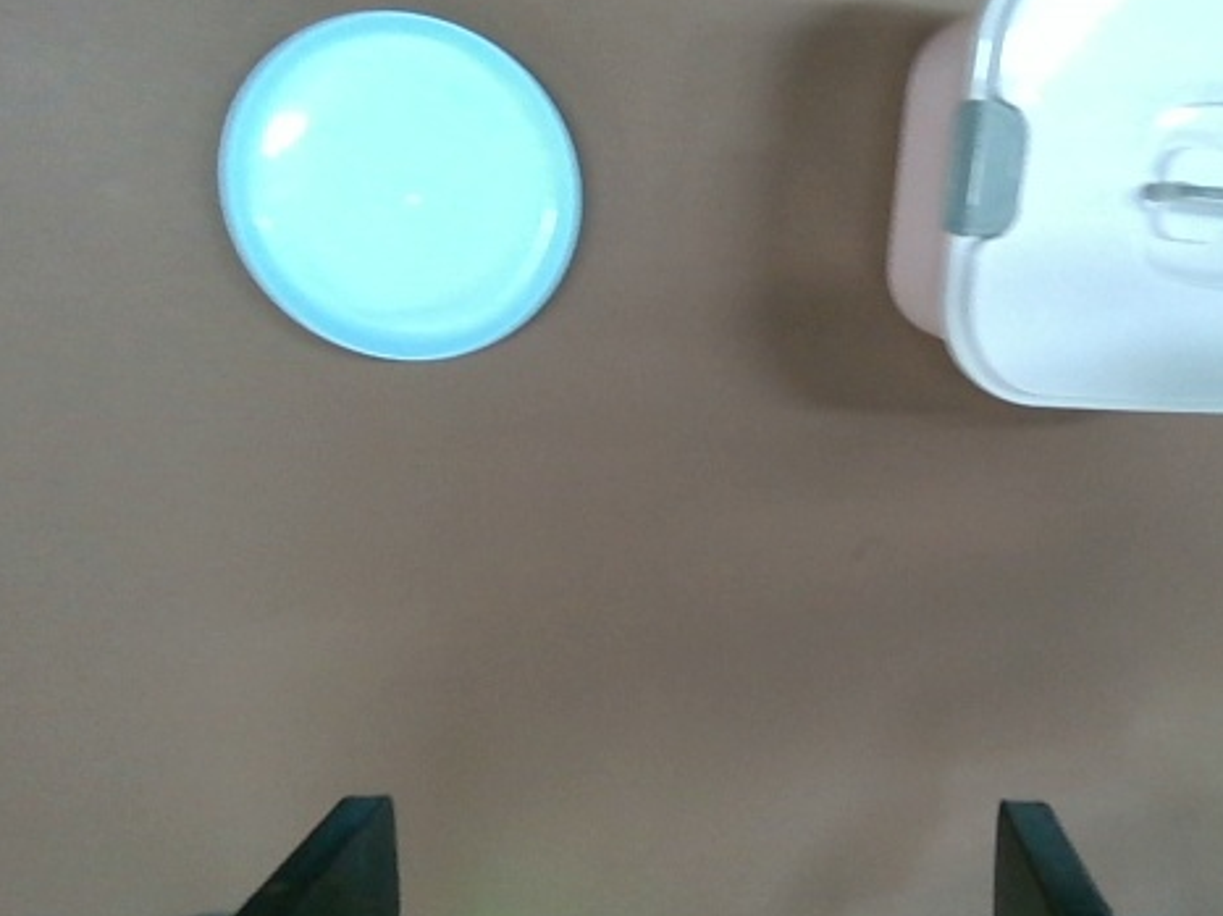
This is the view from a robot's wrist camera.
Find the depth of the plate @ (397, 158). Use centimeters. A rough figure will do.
56 centimetres
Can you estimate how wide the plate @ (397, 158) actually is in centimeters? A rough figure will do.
19 centimetres
